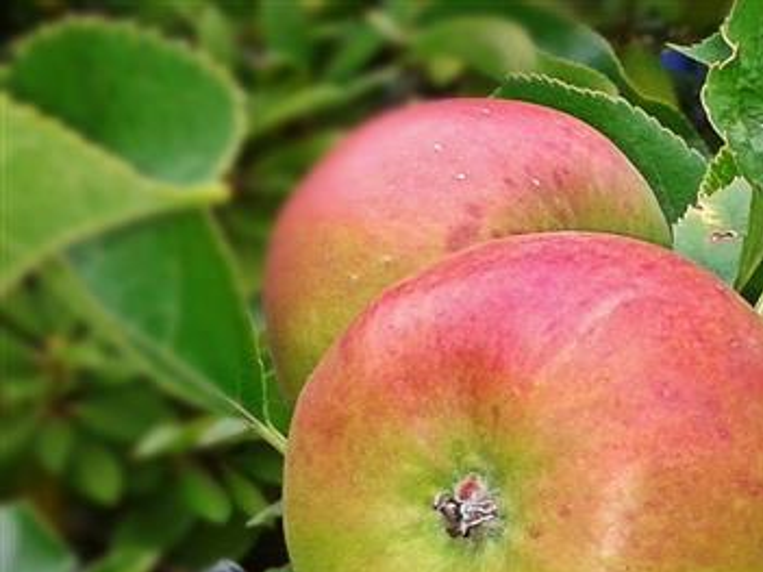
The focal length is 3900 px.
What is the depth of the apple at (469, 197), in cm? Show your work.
Edges: (265, 327), (641, 171)
Physical span ~ 6.1 cm
Apparent span = sqrt((641 - 265)**2 + (327 - 171)**2) = 407 px
Distance from the camera = focal length * physical span / apparent span = 3900 * 6.1 / 407 = 58.5 cm
